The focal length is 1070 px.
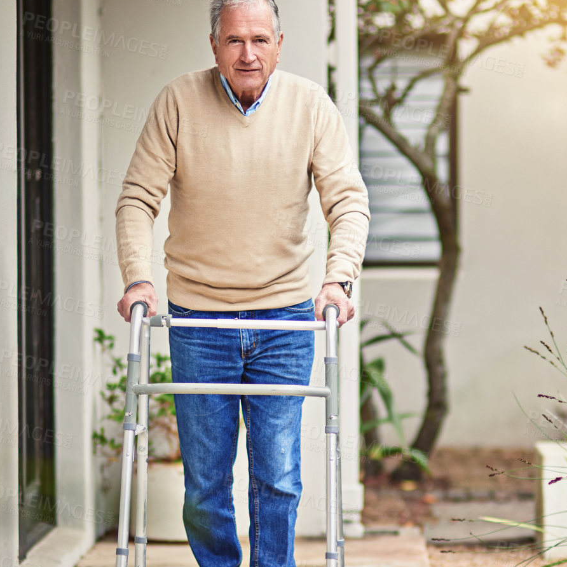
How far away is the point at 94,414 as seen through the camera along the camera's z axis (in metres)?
4.24

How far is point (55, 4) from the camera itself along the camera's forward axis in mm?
4064

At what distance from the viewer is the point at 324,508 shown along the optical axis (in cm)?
435

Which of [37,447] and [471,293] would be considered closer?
[37,447]

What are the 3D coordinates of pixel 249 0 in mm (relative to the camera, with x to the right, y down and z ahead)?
(-87, -721, 2748)

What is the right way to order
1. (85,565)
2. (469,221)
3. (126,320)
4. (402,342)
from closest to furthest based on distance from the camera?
(126,320)
(85,565)
(402,342)
(469,221)

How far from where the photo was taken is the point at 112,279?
4.38m

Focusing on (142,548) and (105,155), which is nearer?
(142,548)

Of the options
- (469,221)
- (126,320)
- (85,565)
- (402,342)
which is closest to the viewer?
(126,320)

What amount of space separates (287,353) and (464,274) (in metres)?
4.60

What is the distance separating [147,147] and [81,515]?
70.5 inches

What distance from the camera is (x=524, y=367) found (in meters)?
7.31

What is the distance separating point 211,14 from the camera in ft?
9.40

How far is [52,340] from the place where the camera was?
4026mm

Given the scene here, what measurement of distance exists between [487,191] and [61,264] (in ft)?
12.9

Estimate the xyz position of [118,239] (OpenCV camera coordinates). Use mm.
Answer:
(-444, -117, 2859)

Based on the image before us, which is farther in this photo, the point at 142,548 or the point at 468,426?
the point at 468,426

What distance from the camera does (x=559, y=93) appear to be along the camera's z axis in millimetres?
7206

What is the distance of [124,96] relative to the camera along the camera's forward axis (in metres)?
4.42

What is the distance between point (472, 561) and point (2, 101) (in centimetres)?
280

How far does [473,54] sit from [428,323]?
162 cm

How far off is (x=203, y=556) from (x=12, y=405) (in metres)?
0.68

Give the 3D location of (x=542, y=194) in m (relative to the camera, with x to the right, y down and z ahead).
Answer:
(1.74, -0.60, 7.27)
